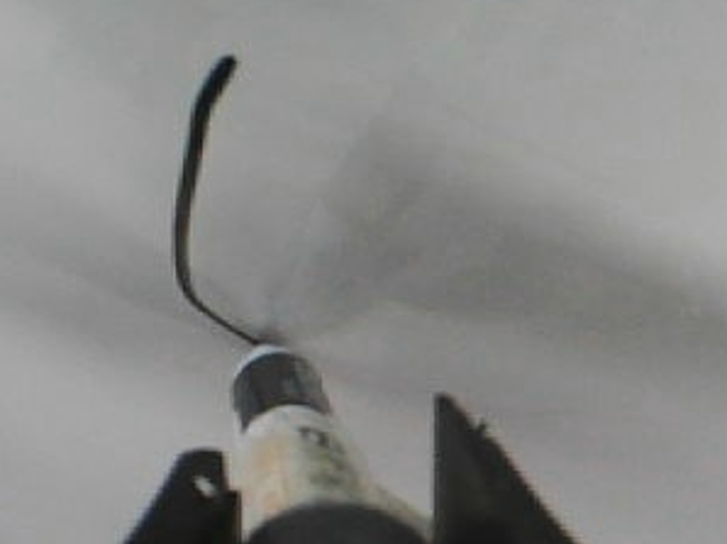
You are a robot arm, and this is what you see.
Input: which is deeper the marker @ 286,437 or the point at 286,396
A. the marker @ 286,437 B. the point at 286,396
Output: B.
Input: Estimate the real-world distance between the point at 694,110 and the marker @ 286,437.
A. 10.7 centimetres B. 7.5 centimetres
Output: B.
Input: Find the distance between the point at 86,452 and the camera.
A. 24.5 centimetres B. 156.5 centimetres C. 84.4 centimetres D. 45.5 centimetres
Output: A.
Input: please estimate depth for the point at 330,298
A. 20.3 centimetres B. 40.5 centimetres C. 28.7 centimetres D. 57.1 centimetres
Output: A.
Input: Can you tell how far the point at 6,398 is from the camera?
A. 35.3 centimetres B. 24.1 centimetres
Output: B.
Input: Determine whether the point at 694,110 is located at a distance greater than 30 centimetres from the camera.
A. Yes B. No
Output: B.
